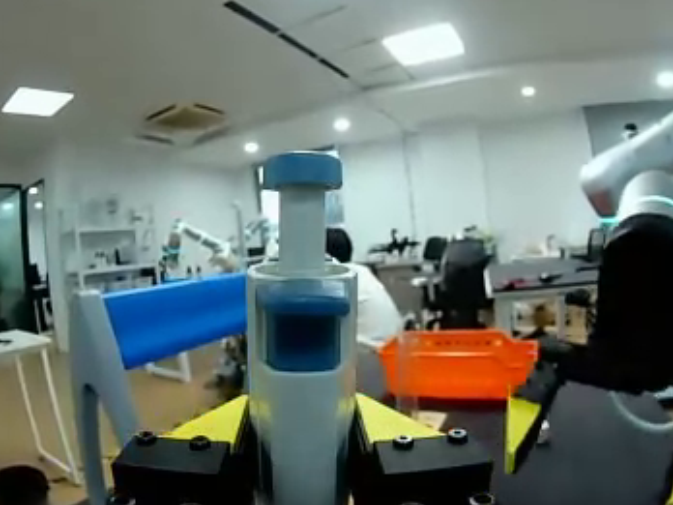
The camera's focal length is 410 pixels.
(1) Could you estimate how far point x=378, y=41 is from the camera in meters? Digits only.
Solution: 3.06
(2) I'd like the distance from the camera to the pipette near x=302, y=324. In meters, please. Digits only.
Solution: 0.08
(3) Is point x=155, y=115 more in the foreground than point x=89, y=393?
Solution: no
